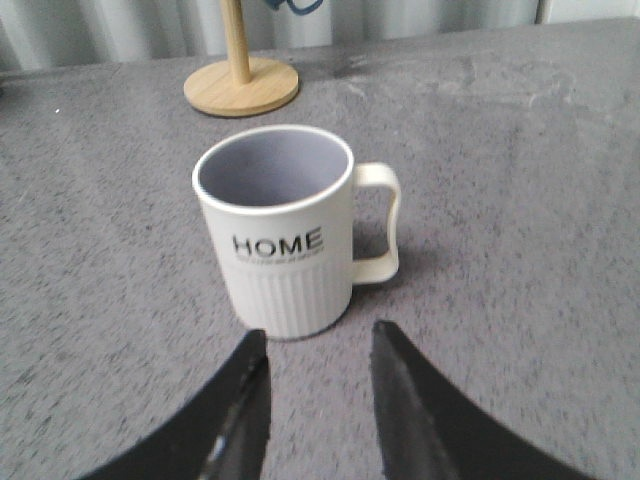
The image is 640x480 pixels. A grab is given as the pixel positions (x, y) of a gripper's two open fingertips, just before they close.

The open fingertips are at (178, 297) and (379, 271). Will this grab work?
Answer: No

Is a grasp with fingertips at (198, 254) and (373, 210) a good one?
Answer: Yes

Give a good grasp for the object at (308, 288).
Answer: [[195, 225], [366, 197]]

